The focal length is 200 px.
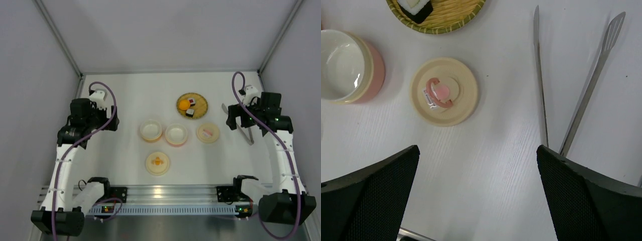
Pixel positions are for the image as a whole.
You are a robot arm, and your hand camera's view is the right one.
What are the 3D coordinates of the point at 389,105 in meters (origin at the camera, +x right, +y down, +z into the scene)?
(-0.163, -0.030, 0.348)

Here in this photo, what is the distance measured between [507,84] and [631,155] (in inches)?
9.55

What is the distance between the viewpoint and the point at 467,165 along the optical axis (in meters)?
0.347

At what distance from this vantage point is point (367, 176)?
8.7 centimetres

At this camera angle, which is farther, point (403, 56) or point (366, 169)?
point (403, 56)

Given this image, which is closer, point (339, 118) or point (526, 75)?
point (526, 75)

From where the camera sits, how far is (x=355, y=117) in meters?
0.353

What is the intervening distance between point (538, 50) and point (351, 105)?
345mm

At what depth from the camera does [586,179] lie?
0.277 ft

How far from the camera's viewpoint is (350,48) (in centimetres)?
34.4

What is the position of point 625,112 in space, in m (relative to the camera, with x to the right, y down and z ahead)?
(0.241, -0.017, 0.326)

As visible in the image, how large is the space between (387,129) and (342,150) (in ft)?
0.317

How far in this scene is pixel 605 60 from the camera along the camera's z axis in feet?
1.059

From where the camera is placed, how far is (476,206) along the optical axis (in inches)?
13.79

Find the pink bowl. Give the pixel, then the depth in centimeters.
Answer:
[346,65], 34.0 centimeters

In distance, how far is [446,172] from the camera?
0.350m

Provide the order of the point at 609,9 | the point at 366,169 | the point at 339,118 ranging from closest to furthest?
the point at 366,169 < the point at 609,9 < the point at 339,118

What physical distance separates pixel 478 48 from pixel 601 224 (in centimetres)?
31.3
